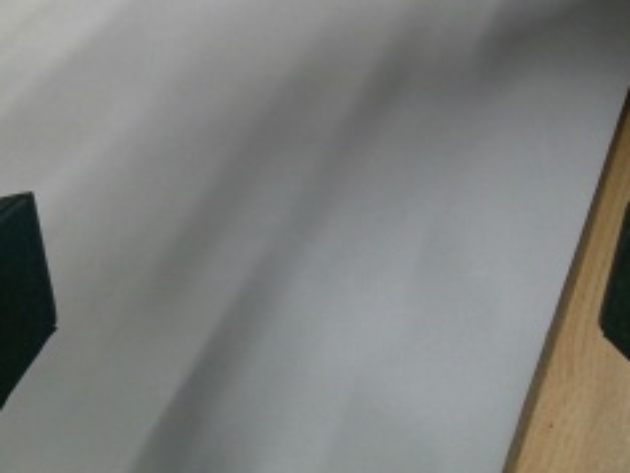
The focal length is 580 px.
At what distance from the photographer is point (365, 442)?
0.127 metres

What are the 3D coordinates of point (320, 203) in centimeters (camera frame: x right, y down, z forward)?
(0.1, -0.9, 16.3)

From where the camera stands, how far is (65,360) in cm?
13.5

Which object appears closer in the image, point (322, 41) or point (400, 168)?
point (400, 168)

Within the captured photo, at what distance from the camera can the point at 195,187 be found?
0.165 meters

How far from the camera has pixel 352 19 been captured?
0.208 metres

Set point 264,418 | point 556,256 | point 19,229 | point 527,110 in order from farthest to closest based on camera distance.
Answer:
point 527,110 → point 556,256 → point 264,418 → point 19,229

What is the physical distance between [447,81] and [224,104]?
2.90 inches

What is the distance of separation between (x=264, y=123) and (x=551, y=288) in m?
0.095

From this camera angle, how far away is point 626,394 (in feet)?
0.452

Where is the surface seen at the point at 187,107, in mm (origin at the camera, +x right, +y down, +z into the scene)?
(-41, -41, 182)

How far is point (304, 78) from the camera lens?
0.191m

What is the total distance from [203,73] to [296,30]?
3.8 cm

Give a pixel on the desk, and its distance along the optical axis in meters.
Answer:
(280, 179), 0.167 meters

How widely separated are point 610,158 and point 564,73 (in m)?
0.034

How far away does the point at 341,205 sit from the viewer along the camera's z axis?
16.2 cm

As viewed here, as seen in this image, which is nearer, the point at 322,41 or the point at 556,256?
the point at 556,256

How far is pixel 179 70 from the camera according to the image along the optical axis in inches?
7.55
